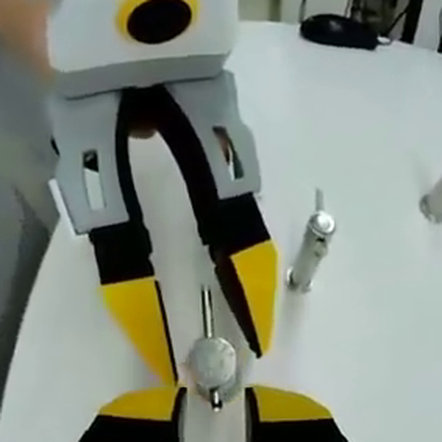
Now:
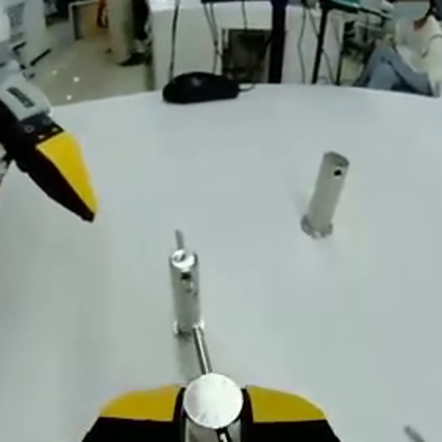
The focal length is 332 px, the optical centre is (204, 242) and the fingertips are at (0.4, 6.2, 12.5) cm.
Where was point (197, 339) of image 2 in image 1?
[306, 293]
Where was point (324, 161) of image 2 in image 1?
out of view
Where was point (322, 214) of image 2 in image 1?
out of view
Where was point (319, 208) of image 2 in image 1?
[441, 195]
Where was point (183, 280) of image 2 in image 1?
[317, 242]
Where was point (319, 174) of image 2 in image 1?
out of view
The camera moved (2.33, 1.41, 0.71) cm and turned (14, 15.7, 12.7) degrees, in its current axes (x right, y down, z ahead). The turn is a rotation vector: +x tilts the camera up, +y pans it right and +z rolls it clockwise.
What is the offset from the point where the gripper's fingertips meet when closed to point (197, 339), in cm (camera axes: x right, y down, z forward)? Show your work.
Match in image 1: (306, 293)
Lens distortion: too large to triangulate
Depth ≈ 17.9 cm
Right of the camera ≈ -0.4 cm
Down from the camera ≈ 5.4 cm
Offset = (right, down, depth) - fingertips = (-0.4, 5.4, 17.9) - (0.4, 6.2, 12.5) = (-0.8, -0.8, 5.4) cm
Between the fingers? no
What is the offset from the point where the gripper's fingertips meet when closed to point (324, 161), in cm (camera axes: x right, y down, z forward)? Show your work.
Match in image 1: out of view, so can't triangulate
Depth ≈ 21.3 cm
Right of the camera ≈ 8.2 cm
Down from the camera ≈ -5.5 cm
Offset = (right, down, depth) - fingertips = (8.2, -5.5, 21.3) - (0.4, 6.2, 12.5) = (7.8, -11.7, 8.8) cm
Between the fingers? no
